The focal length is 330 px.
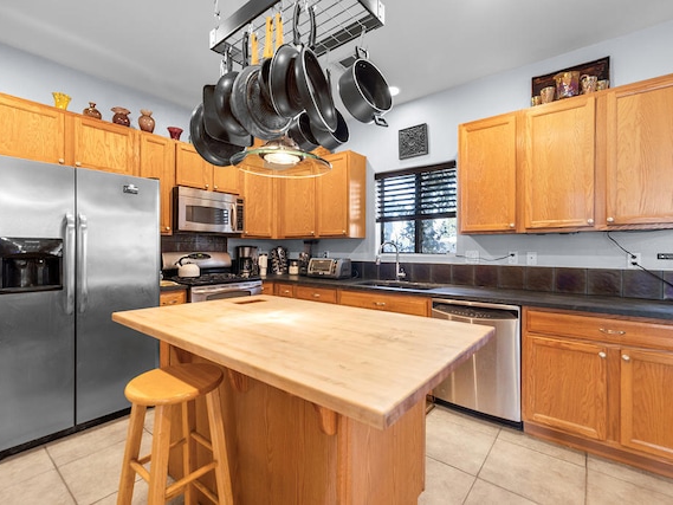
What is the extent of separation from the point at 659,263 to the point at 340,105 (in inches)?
119

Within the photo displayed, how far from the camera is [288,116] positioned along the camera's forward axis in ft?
4.07

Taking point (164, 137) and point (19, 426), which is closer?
point (19, 426)

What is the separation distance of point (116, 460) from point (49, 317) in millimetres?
1013

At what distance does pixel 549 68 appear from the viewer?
2.71 m

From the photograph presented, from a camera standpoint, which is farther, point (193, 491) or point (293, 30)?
point (193, 491)

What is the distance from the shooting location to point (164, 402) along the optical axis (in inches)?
49.2

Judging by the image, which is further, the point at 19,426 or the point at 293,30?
the point at 19,426

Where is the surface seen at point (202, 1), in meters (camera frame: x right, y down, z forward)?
(-0.85, -1.60, 2.15)

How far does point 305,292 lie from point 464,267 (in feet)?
5.19

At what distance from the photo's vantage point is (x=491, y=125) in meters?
2.66

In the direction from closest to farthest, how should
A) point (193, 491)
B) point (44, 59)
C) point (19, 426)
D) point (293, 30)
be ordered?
1. point (293, 30)
2. point (193, 491)
3. point (19, 426)
4. point (44, 59)

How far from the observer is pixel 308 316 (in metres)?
1.66

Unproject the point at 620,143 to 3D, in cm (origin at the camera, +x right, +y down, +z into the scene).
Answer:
(186, -71, 216)

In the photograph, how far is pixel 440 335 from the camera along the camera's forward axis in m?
1.28

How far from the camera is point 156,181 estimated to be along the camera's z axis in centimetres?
275

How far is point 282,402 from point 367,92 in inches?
49.6

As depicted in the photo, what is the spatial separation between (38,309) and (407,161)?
3272mm

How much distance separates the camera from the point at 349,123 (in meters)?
4.08

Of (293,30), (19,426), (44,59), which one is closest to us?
(293,30)

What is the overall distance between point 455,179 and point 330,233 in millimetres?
1423

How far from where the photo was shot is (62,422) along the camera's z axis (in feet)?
7.41

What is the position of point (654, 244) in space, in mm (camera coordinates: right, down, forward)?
(2212, -58, 2289)
